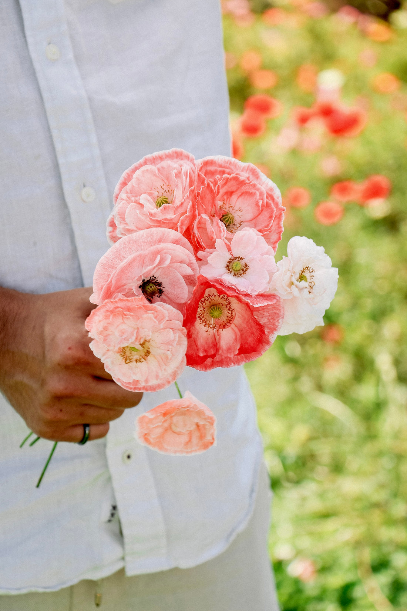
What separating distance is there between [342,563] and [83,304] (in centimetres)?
150

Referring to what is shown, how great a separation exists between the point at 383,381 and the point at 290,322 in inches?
64.4

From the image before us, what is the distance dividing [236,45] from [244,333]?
3138 mm

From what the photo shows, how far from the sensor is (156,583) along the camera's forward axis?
1002mm

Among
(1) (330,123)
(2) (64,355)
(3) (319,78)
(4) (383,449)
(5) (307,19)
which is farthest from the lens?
(5) (307,19)

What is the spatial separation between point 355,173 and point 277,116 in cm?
49

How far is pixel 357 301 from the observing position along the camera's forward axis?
2.23 m

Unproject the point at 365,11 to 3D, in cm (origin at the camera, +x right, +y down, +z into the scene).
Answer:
(110, -200, 349)

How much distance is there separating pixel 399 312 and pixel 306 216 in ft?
2.11

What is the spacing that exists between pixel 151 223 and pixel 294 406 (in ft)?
5.55

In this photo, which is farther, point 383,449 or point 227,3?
point 227,3

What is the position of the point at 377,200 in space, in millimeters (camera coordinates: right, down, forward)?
(746, -450, 2195)

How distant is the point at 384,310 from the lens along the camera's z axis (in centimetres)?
218

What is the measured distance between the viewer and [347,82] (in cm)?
295

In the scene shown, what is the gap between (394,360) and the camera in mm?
2090

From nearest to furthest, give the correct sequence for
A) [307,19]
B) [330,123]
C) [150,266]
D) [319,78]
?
[150,266] < [330,123] < [319,78] < [307,19]

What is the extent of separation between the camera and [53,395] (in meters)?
0.73

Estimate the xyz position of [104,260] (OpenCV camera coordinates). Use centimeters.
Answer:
(-9, -4, 49)

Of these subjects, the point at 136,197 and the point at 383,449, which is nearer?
the point at 136,197

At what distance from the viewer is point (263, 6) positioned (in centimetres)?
356

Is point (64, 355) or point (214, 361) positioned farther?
point (64, 355)

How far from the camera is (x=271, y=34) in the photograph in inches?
126

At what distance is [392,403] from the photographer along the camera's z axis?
1962mm
